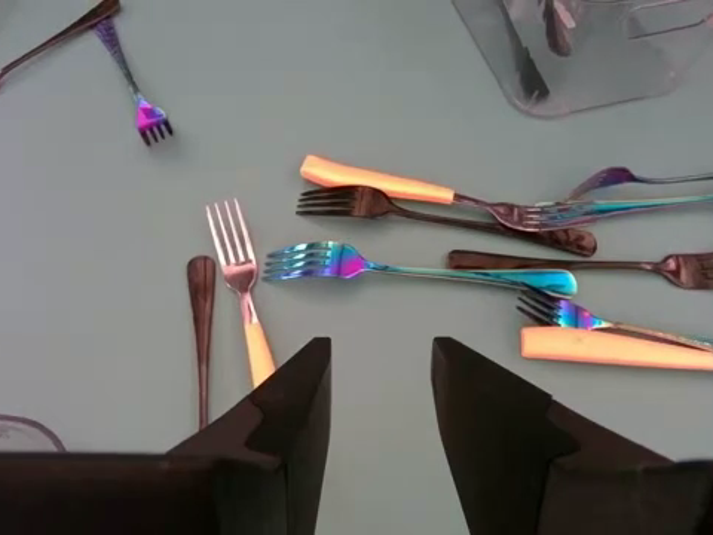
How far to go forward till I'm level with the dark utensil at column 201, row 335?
17.4 centimetres.
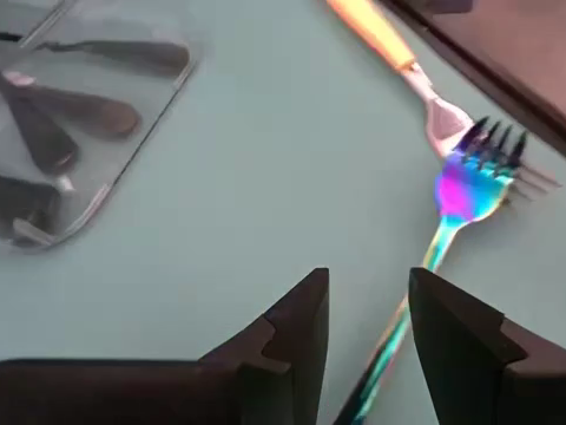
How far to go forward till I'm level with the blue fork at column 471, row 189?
4.6 centimetres.
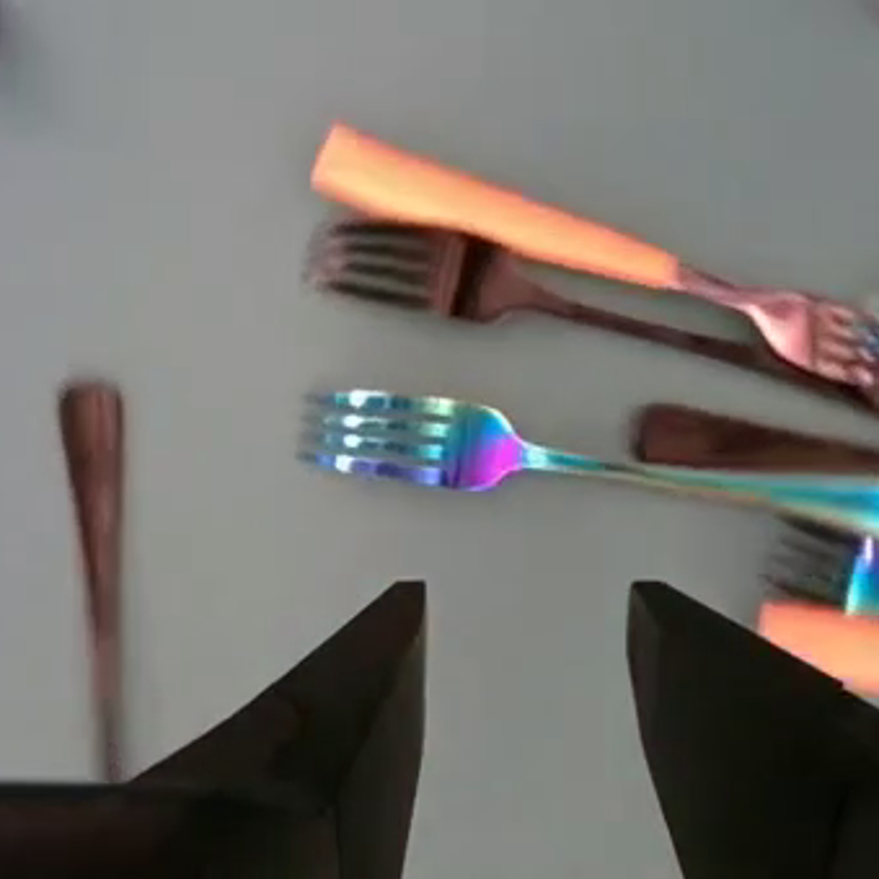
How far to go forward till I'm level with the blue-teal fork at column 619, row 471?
13.7 centimetres.
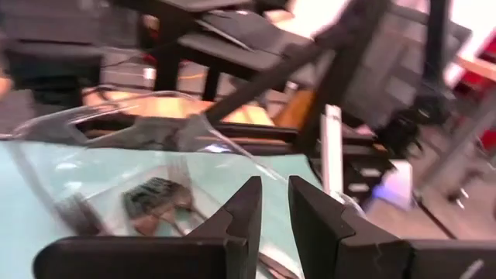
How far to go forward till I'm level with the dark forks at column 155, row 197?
15.0 centimetres.
